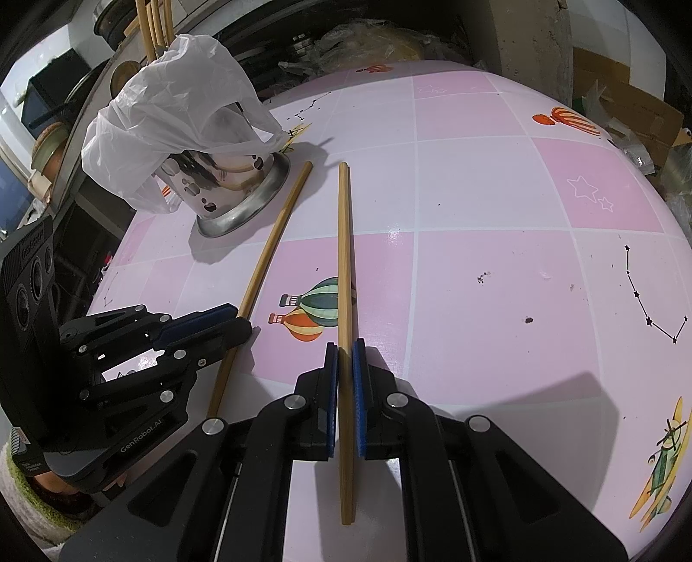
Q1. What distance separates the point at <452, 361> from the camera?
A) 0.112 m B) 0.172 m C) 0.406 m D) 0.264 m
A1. A

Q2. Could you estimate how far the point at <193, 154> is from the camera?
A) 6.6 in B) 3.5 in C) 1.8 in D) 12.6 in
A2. A

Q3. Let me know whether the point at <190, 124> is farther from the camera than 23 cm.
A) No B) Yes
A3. A

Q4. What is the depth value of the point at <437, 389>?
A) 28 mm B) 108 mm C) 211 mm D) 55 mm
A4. B

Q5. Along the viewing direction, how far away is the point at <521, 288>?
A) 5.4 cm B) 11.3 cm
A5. B

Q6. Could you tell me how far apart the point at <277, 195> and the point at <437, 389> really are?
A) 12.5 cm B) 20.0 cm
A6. B

